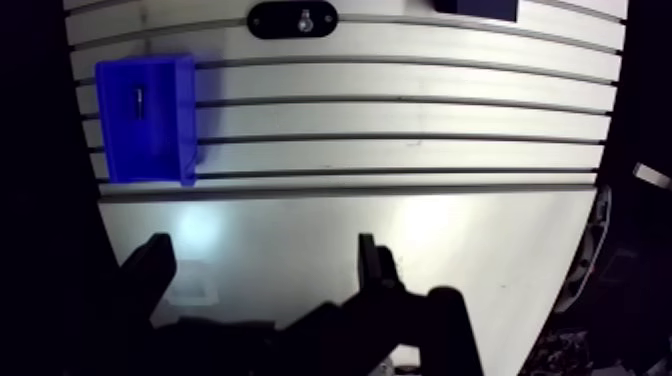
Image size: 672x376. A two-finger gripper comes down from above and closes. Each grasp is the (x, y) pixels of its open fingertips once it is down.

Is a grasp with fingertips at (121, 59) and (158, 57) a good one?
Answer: No

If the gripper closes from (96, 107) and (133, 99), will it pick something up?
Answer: Yes

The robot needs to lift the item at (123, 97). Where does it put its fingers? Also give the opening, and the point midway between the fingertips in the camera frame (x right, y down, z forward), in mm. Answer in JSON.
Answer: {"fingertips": [[172, 124], [201, 142]], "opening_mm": 42, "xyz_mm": [-170, -76, 422]}

